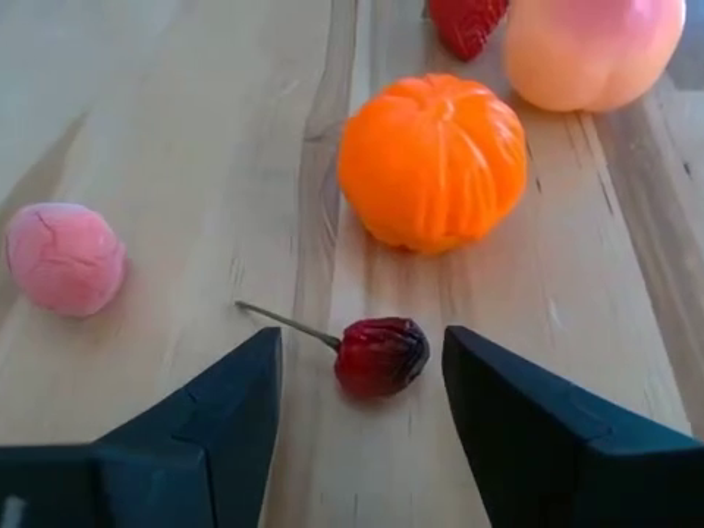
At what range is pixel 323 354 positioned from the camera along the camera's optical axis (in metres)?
0.125

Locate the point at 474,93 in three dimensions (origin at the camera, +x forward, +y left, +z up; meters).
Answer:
(0.128, -0.032, 0.045)

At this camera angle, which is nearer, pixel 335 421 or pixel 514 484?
pixel 514 484

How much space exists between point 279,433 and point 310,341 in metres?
0.025

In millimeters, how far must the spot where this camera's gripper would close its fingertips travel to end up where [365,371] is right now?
6

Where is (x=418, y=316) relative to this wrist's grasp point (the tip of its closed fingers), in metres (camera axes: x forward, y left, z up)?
(0.020, -0.014, 0.005)

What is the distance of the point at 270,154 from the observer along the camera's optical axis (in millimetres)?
168

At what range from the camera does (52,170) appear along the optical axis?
165 mm

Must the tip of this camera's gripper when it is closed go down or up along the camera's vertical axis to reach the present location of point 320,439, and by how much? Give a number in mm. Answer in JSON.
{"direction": "down", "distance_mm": 22}

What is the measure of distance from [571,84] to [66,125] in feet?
0.610

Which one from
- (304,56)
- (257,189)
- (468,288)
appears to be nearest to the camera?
(468,288)

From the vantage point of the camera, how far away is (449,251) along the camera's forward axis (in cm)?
14.3

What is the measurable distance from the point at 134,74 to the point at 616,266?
0.195 meters

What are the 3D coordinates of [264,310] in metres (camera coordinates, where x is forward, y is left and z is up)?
(0.131, 0.024, -0.013)

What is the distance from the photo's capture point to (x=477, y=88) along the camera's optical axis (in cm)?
12.9

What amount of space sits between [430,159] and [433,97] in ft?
0.056

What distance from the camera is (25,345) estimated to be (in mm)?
126

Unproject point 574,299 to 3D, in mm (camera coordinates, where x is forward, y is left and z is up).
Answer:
(132, -59, -10)

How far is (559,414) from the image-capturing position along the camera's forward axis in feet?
0.224

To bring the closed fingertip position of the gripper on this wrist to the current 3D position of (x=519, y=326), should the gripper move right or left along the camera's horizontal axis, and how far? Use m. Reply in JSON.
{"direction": "right", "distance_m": 0.040}

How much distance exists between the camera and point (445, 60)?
20.1 centimetres

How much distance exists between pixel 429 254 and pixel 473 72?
9.5cm

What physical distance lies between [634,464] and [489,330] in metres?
0.075

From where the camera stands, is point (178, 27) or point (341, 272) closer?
point (341, 272)

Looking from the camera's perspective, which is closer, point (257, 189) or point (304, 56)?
point (257, 189)

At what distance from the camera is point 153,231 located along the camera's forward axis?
0.148 meters

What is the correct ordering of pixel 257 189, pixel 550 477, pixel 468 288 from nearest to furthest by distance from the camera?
pixel 550 477
pixel 468 288
pixel 257 189
